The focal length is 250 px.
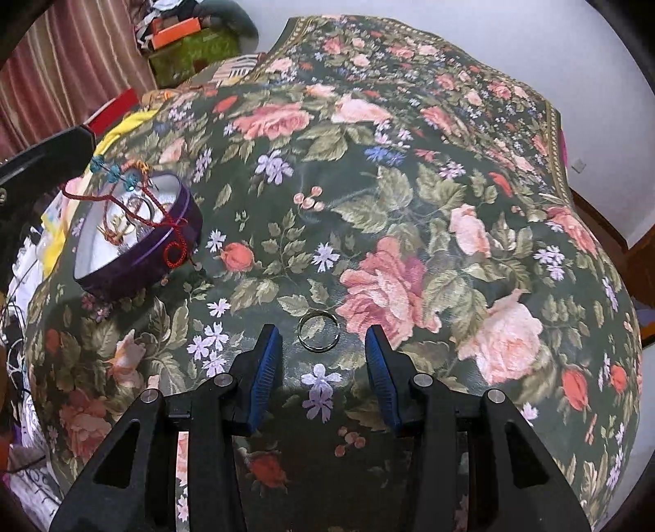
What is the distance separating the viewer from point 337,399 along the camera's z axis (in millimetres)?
112

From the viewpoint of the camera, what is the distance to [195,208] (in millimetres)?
151

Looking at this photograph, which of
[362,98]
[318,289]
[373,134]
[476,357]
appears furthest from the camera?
[362,98]

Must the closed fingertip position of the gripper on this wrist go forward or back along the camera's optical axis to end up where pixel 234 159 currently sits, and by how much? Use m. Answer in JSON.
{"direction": "forward", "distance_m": 0.031}

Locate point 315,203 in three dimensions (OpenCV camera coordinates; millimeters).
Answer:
(-2, -39, 143)

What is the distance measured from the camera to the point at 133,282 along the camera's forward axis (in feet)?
0.425

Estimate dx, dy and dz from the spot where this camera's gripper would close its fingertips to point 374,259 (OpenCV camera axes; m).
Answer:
(0.028, -0.043, 0.004)

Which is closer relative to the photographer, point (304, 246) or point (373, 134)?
point (304, 246)

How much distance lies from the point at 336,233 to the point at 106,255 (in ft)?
0.499

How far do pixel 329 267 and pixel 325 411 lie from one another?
0.076 m

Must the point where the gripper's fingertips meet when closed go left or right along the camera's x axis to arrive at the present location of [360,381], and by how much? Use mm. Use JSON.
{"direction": "right", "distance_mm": 19}

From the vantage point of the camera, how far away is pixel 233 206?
15.7 cm

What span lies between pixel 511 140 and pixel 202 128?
21.29 inches

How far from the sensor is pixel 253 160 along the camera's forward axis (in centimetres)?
15.5

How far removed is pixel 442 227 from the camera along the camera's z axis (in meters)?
0.129

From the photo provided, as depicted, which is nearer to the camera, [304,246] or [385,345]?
[385,345]

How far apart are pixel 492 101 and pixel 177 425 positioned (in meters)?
0.669

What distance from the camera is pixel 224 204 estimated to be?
15.9 cm

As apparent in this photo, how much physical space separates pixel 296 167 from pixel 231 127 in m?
0.083

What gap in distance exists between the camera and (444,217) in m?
0.129

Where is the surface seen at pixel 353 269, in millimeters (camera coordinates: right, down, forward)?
(18, -1, 135)

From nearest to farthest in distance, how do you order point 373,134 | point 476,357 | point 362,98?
point 476,357 < point 373,134 < point 362,98

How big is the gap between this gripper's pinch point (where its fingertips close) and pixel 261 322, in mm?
33

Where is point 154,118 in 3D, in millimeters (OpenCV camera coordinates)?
(-221, -204, 238)

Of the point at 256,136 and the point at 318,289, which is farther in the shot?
the point at 256,136

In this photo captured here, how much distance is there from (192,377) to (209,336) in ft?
0.083

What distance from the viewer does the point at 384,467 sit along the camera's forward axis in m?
0.076
